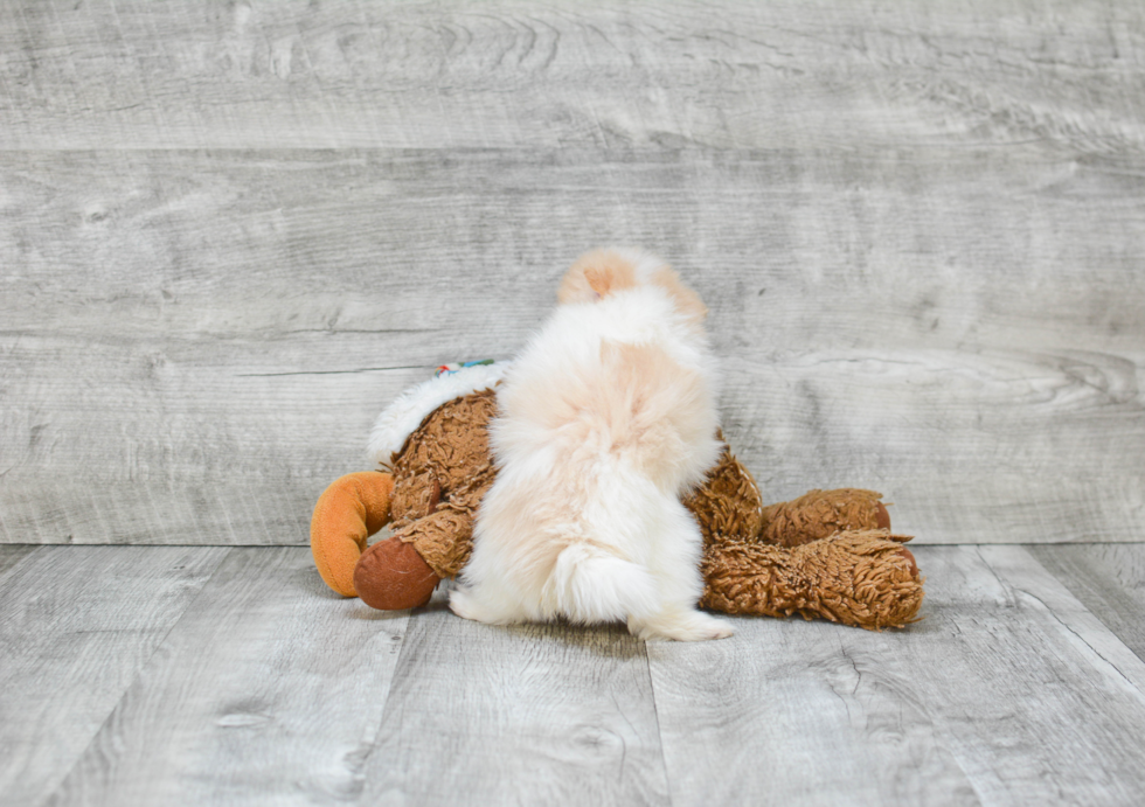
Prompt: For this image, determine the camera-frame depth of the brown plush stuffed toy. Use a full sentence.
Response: The brown plush stuffed toy lies at roughly 736 mm from the camera.

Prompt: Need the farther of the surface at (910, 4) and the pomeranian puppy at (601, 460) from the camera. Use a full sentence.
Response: In terms of distance to the camera, between the surface at (910, 4) and the pomeranian puppy at (601, 460) the larger belongs to the surface at (910, 4).

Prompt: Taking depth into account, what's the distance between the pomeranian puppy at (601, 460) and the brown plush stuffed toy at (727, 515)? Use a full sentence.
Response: The distance of the pomeranian puppy at (601, 460) from the brown plush stuffed toy at (727, 515) is about 105 mm.

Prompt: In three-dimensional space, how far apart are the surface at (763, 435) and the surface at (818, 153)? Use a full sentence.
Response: The real-world distance between the surface at (763, 435) and the surface at (818, 153) is approximately 193 mm.

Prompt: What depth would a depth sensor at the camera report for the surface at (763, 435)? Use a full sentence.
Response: The depth of the surface at (763, 435) is 854 mm.

